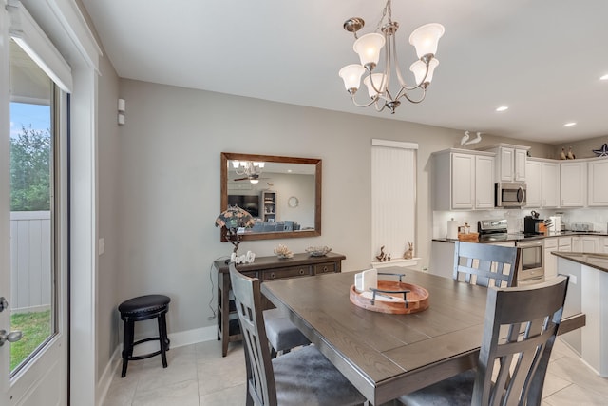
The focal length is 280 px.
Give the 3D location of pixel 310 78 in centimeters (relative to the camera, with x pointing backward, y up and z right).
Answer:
(-279, 123, 6)

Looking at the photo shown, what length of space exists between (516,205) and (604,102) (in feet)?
6.06

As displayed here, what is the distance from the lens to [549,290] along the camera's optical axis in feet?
3.43

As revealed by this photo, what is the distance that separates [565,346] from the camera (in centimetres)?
286

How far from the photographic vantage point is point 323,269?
125 inches

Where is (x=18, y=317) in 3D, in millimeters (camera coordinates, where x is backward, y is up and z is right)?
(-1336, -538, -1348)

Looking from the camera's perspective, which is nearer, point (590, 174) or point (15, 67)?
point (15, 67)

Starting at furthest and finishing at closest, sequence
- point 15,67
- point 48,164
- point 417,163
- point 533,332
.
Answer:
point 417,163 → point 48,164 → point 15,67 → point 533,332

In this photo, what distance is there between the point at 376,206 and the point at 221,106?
2.46 meters

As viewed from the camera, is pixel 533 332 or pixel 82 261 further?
pixel 82 261

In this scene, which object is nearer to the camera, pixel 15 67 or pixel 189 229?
pixel 15 67

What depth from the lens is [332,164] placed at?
3.76m

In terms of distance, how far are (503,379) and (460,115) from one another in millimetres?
3743

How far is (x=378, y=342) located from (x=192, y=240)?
2.39m

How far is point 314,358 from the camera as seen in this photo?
5.16 feet

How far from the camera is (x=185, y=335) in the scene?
2947 mm

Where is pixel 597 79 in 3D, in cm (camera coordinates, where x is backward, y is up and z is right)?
(-281, 123, 291)

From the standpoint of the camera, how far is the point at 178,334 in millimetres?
2922

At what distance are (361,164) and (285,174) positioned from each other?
3.81ft

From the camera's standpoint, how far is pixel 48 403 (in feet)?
5.04

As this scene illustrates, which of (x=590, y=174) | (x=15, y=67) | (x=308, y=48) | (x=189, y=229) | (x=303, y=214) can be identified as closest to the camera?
(x=15, y=67)

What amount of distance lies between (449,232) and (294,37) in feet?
12.3

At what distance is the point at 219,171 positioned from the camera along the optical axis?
10.2 ft
